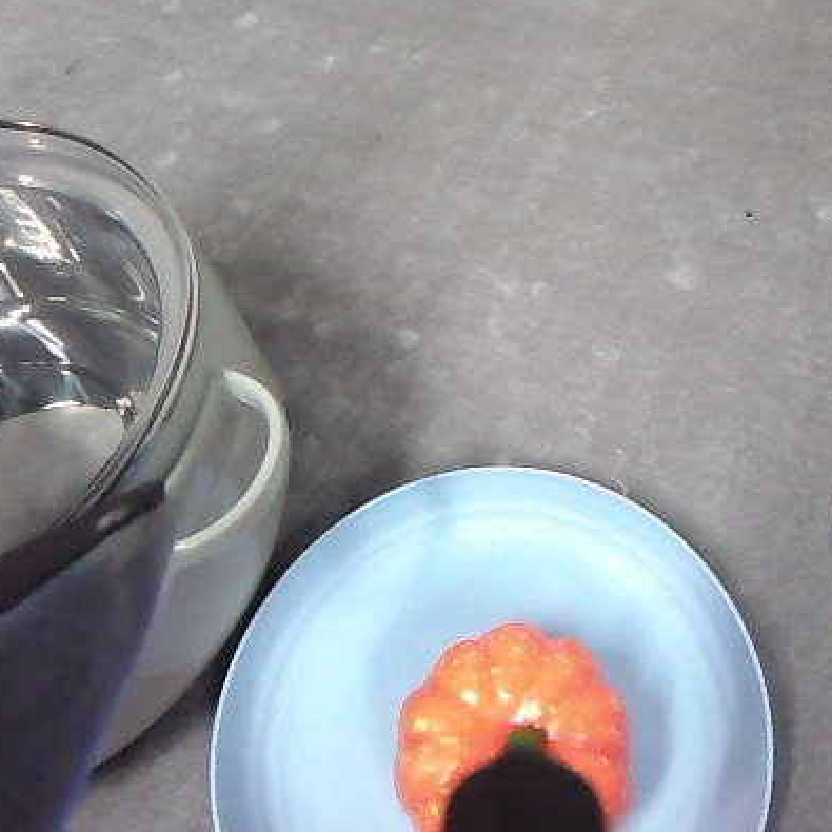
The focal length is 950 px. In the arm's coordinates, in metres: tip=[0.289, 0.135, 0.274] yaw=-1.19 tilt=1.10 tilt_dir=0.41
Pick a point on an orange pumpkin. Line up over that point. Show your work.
Orange pumpkin: pixel (512, 683)
Going straight down, the gripper lands: below the image
Gap right in the image ≈ -0.006 m
Gap up in the image ≈ 0.050 m
Image right, in the arm's axes = (cos(yaw), sin(yaw)) = (cos(-1.19), sin(-1.19)) = (0.372, -0.928)
Image up, in the arm's axes = (-sin(yaw), cos(yaw)) = (0.928, 0.372)
Move = gap right × image right + gap up × image up = -0.006 × (0.372, -0.928) + 0.050 × (0.928, 0.372) = (0.044, 0.024) m
Target = tip + move = (0.289, 0.135) + (0.044, 0.024) = (0.333, 0.159) m
Length of the move = √(0.044² + 0.024²) = 0.050 m
Lined up to begin with (within 0.02 m)? 0.050 ≥ 0.02, so no
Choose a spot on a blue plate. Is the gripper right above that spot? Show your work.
Blue plate: pixel (460, 552)
Going straight down, the gripper lands: below the image
Gap right in the image ≈ -0.030 m
Gap up in the image ≈ 0.124 m
Image right, in the arm's axes = (cos(yaw), sin(yaw)) = (cos(-1.19), sin(-1.19)) = (0.372, -0.928)
Image up, in the arm's axes = (-sin(yaw), cos(yaw)) = (0.928, 0.372)
Move = gap right × image right + gap up × image up = -0.030 × (0.372, -0.928) + 0.124 × (0.928, 0.372) = (0.104, 0.074) m
Target = tip + move = (0.289, 0.135) + (0.104, 0.074) = (0.393, 0.209) m
Length of the move = √(0.104² + 0.074²) = 0.128 m
Lined up (within 0.02 m)? 0.128 ≥ 0.02, so no
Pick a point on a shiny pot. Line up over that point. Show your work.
Shiny pot: pixel (34, 357)
Going straight down, the gripper lands: below the image
Gap right in the image ≈ -0.221 m
Gap up in the image ≈ 0.203 m
Image right, in the arm's axes = (cos(yaw), sin(yaw)) = (cos(-1.19), sin(-1.19)) = (0.372, -0.928)
Image up, in the arm's axes = (-sin(yaw), cos(yaw)) = (0.928, 0.372)
Move = gap right × image right + gap up × image up = -0.221 × (0.372, -0.928) + 0.203 × (0.928, 0.372) = (0.106, 0.281) m
Target = tip + move = (0.289, 0.135) + (0.106, 0.281) = (0.395, 0.416) m
Length of the move = √(0.106² + 0.281²) = 0.300 m
Lined up to begin with (within 0.02 m)? 0.300 ≥ 0.02, so no
